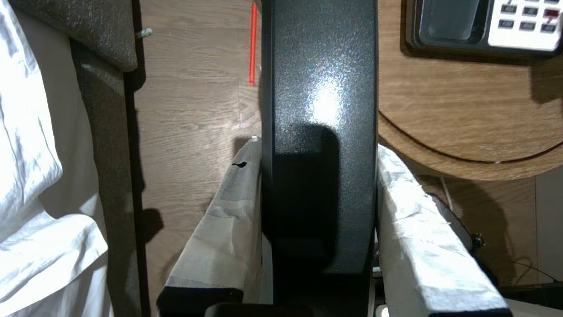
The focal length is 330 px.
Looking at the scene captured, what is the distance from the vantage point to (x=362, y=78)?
0.350ft

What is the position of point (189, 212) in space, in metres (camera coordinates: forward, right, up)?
(0.865, -0.245, -0.144)

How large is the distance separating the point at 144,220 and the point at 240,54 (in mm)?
509

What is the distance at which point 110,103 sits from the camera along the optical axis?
0.635 metres

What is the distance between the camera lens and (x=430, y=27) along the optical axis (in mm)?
315

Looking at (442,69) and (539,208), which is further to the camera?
(539,208)

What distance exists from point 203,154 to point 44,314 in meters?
0.544

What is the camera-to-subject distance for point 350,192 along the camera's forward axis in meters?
0.106

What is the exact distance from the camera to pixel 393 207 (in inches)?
3.77

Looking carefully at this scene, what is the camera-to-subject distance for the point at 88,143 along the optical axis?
0.503 meters

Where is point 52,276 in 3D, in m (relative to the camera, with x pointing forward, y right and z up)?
(0.320, -0.226, -0.117)

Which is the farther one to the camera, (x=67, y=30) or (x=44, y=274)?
(x=67, y=30)

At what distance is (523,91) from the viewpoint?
35.5 cm

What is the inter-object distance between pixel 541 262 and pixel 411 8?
1.126m

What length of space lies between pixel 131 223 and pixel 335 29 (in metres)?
0.722

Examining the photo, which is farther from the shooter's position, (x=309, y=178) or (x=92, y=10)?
(x=92, y=10)

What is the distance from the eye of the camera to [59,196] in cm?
41.1
